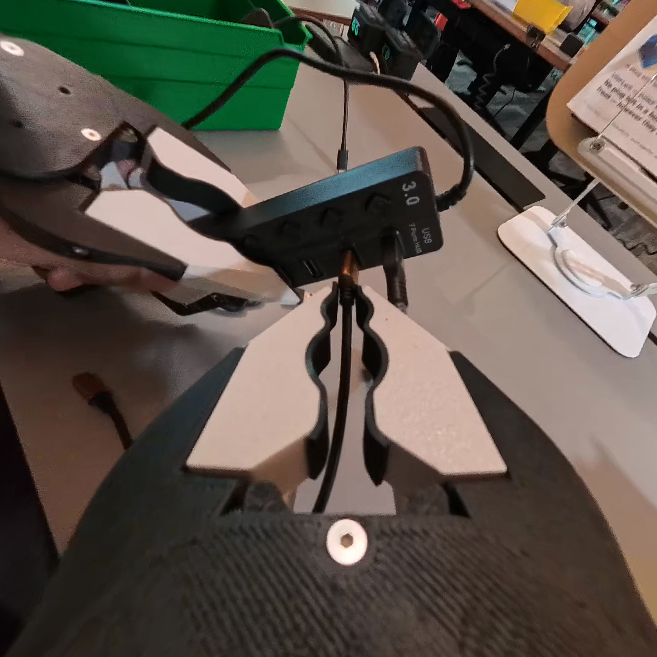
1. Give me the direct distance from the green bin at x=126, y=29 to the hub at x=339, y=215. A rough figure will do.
The 3D distance between the green bin at x=126, y=29 and the hub at x=339, y=215 comes to 25 centimeters.
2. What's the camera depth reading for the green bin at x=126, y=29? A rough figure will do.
The camera sees the green bin at x=126, y=29 at a depth of 25 centimeters.
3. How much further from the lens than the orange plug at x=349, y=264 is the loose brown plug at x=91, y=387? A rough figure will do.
Relative to the camera, the loose brown plug at x=91, y=387 is deeper than the orange plug at x=349, y=264 by 5 centimeters.
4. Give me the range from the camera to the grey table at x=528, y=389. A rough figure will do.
The grey table at x=528, y=389 is at a depth of 30 centimeters.
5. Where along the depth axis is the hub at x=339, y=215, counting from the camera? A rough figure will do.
Measured from the camera, the hub at x=339, y=215 is 15 centimeters away.
